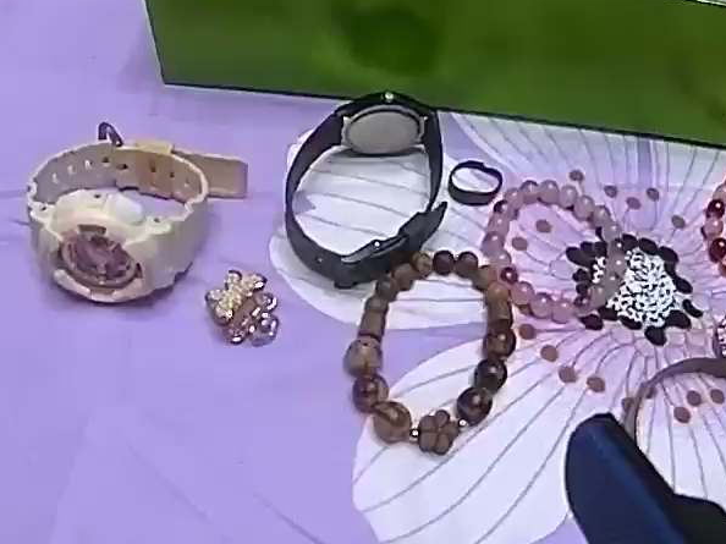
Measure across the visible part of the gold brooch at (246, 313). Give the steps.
True size ≈ 2.5 cm
Edge pixels: (226, 276), (262, 343)
Apparent size = √((262 − 226)² + (343 − 276)²) = 76 px
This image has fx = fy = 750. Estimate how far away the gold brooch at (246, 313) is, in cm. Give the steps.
Depth = focal length × true size / apparent size = 750 × 2.5 / 76 = 24.7 cm
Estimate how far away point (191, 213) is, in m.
0.248
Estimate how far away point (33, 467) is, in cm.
22.3
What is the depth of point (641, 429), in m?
0.214
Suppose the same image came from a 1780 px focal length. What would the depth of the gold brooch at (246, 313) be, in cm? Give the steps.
Depth = focal length × true size / apparent size = 1780 × 2.5 / 76 = 58.6 cm
